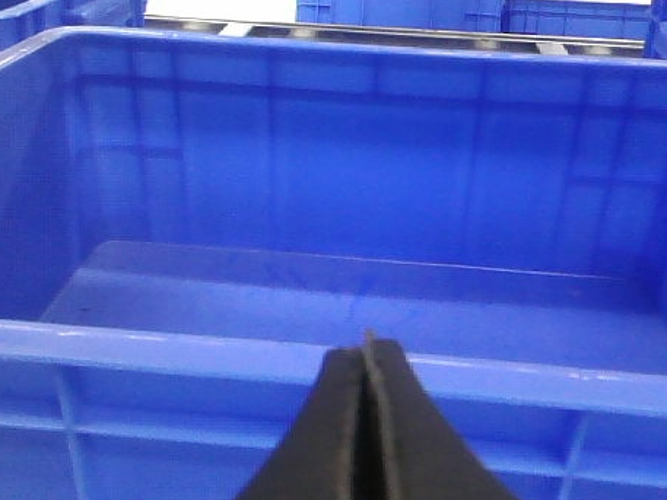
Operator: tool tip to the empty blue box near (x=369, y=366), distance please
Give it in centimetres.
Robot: The empty blue box near (x=369, y=366) lies roughly 1.6 cm from the fingertips.
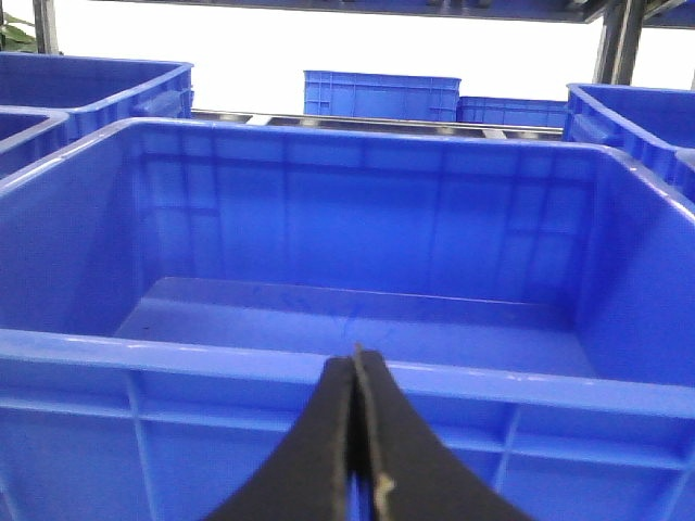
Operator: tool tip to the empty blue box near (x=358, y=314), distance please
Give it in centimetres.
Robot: The empty blue box near (x=358, y=314) lies roughly 38.0 cm from the fingertips.
